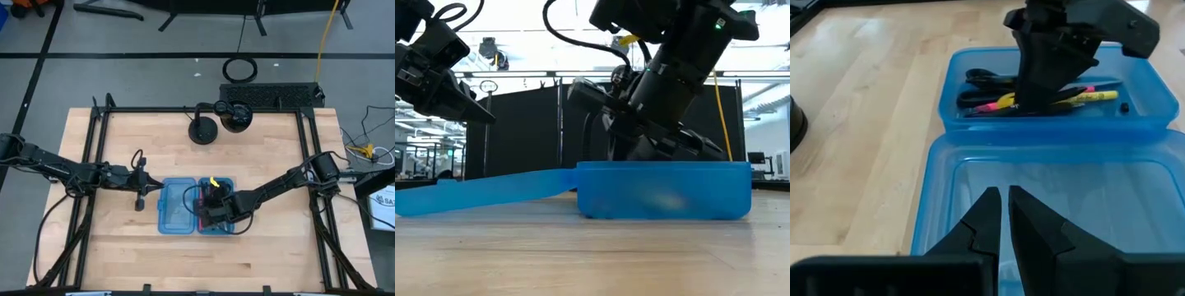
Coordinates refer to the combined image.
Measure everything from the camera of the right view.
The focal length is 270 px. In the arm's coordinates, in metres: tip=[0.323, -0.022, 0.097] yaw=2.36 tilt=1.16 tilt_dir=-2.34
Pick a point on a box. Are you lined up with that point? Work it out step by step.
Box: pixel (1074, 195)
Spot straight below the gripper: (997, 293)
Error right in the picture: about 0.072 m
Error up in the picture: about 0.076 m
Picture right, in the arm's axes = (cos(yaw), sin(yaw)) = (cos(2.36), sin(2.36)) = (-0.710, 0.704)
Picture up, in the arm's axes = (-sin(yaw), cos(yaw)) = (-0.704, -0.710)
Move = error right * picture right + error up * picture up = 0.072 * (-0.710, 0.704) + 0.076 * (-0.704, -0.710) = (-0.105, -0.003) m
Goal = tip + move = (0.323, -0.022) + (-0.105, -0.003) = (0.218, -0.025) m
Length of the move = sqrt((-0.105)^2 + (-0.003)^2) = 0.105 m
Lined up (within 0.02 m)? 0.105 >= 0.02, so no
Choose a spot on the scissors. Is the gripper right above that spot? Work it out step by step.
Scissors: pixel (986, 76)
Spot straight below the gripper: (997, 293)
Error right in the picture: about 0.001 m
Error up in the picture: about 0.225 m
Picture right, in the arm's axes = (cos(yaw), sin(yaw)) = (cos(2.36), sin(2.36)) = (-0.710, 0.704)
Picture up, in the arm's axes = (-sin(yaw), cos(yaw)) = (-0.704, -0.710)
Move = error right * picture right + error up * picture up = 0.001 * (-0.710, 0.704) + 0.225 * (-0.704, -0.710) = (-0.159, -0.159) m
Goal = tip + move = (0.323, -0.022) + (-0.159, -0.159) = (0.164, -0.181) m
Length of the move = sqrt((-0.159)^2 + (-0.159)^2) = 0.225 m
Lined up (within 0.02 m)? 0.225 >= 0.02, so no
